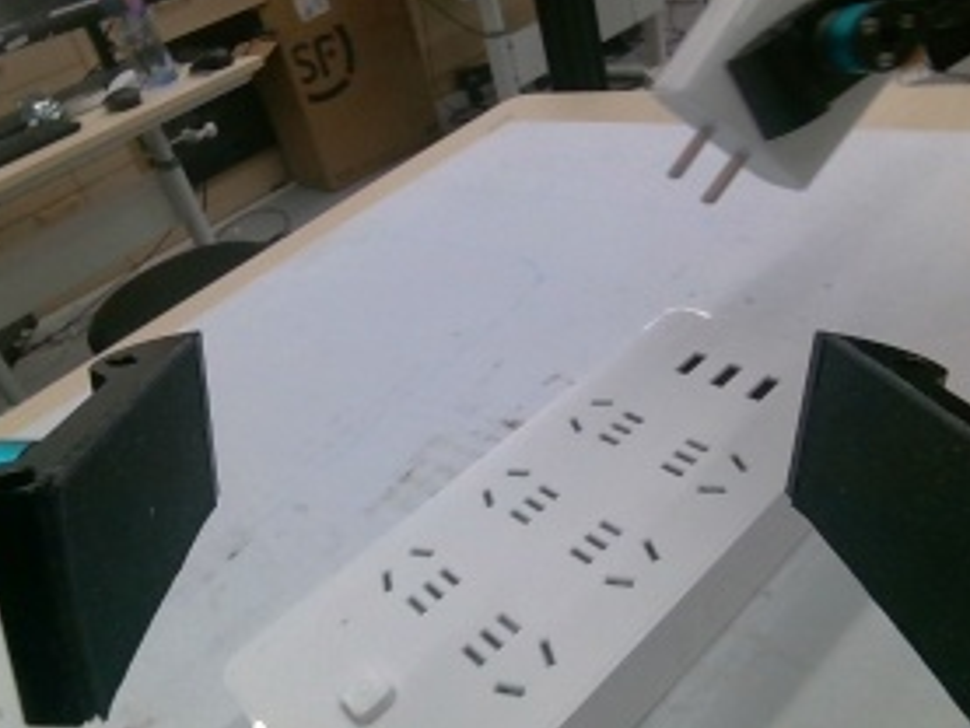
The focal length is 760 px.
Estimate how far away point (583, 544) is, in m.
0.220
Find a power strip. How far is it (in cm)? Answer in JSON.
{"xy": [474, 663], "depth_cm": 19.8}
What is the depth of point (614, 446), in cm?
24.9
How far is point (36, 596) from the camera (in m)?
0.067
